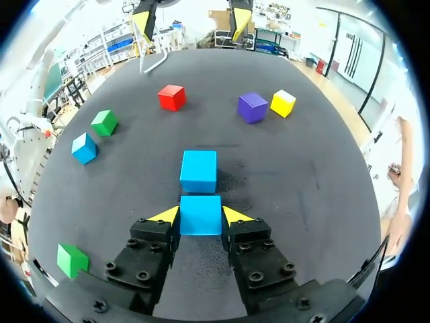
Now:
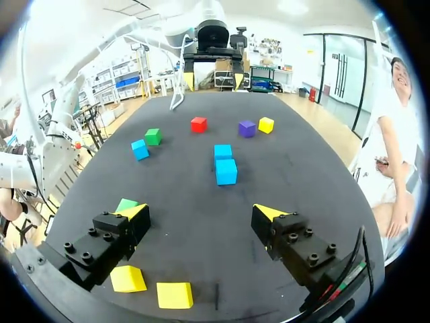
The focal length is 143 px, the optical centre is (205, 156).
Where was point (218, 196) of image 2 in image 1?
[181, 253]
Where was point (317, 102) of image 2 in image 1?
[324, 75]
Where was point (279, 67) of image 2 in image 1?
[286, 33]
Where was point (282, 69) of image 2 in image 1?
[290, 36]
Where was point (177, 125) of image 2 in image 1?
[144, 98]
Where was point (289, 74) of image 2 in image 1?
[297, 41]
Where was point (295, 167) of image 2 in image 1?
[320, 191]
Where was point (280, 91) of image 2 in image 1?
[286, 57]
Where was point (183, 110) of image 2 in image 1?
[161, 73]
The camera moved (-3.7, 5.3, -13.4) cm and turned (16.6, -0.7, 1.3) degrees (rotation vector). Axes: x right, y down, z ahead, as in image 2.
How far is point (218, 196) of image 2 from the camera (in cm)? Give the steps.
Match in image 1: (181, 253)
Lens distortion: too large to triangulate
Depth by eye ≈ 21.0 cm
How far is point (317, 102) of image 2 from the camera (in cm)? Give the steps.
Match in image 1: (324, 75)
Lens distortion: too large to triangulate
Depth by eye ≈ 314.9 cm
